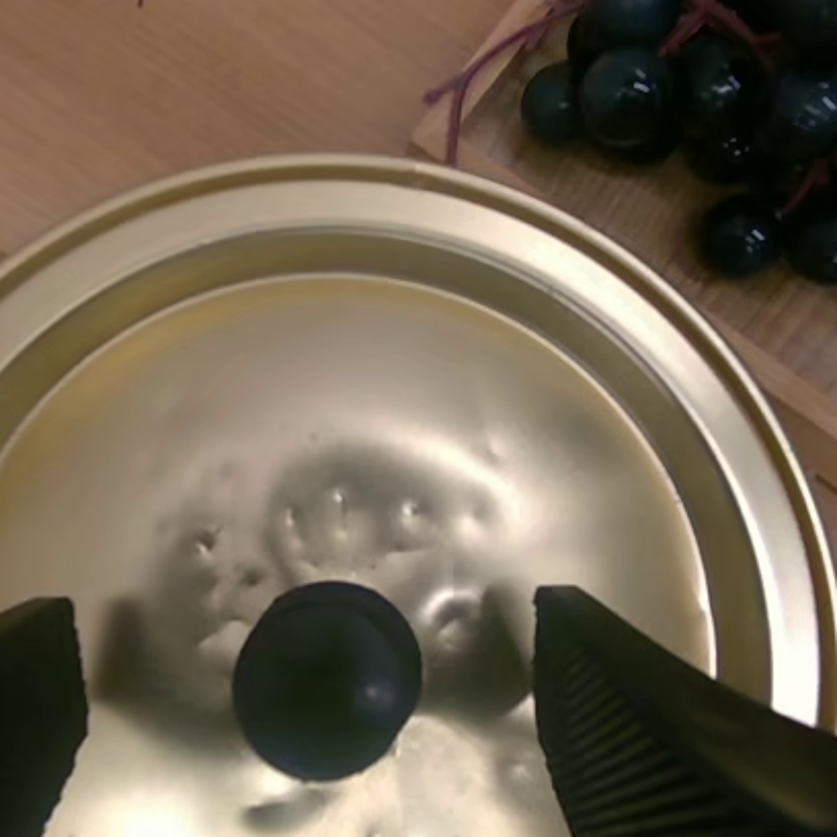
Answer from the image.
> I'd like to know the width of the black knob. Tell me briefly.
To grasp the black knob, the gripper must open about 2.3 centimetres.
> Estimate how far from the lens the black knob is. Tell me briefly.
The camera sees the black knob at a depth of 10.2 centimetres.
